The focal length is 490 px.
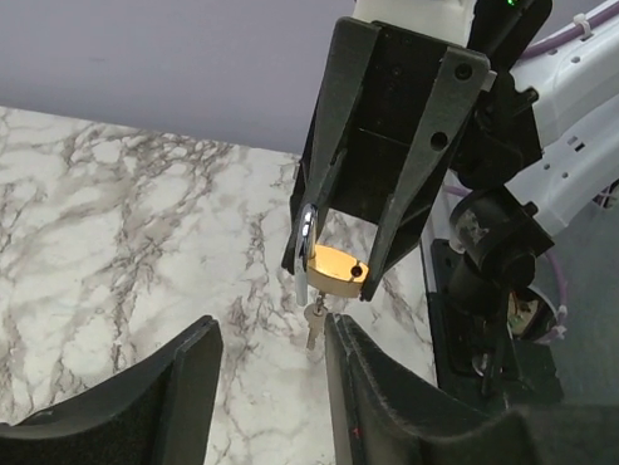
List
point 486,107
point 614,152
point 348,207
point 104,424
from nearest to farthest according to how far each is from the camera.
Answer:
1. point 104,424
2. point 348,207
3. point 486,107
4. point 614,152

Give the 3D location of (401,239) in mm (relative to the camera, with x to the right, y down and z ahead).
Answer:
(45, 4, 246)

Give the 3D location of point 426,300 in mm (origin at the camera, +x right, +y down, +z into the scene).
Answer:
(132, 78, 557)

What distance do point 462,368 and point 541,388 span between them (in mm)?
80

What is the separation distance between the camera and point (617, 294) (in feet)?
2.00

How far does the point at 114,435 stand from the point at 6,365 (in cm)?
44.1

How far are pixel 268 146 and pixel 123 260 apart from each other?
0.33 metres

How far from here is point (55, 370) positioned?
0.42 meters

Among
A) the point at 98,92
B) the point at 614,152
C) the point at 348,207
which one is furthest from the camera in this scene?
the point at 98,92

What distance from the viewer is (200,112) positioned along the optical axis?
758mm

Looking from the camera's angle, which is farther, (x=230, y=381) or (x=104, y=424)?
(x=230, y=381)

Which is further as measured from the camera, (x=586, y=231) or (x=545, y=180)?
(x=586, y=231)

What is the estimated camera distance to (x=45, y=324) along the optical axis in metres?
0.46

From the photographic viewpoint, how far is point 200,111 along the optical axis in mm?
757

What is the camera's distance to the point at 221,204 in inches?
24.78

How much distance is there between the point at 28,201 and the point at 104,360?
0.26 metres

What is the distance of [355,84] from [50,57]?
2.142 ft

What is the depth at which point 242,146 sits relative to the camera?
2.433ft

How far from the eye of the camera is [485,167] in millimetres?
360

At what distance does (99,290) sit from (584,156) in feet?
1.55

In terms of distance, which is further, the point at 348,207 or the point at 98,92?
the point at 98,92

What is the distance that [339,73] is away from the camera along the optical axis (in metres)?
0.24

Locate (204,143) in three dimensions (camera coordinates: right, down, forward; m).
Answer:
(-0.156, -0.130, 0.730)
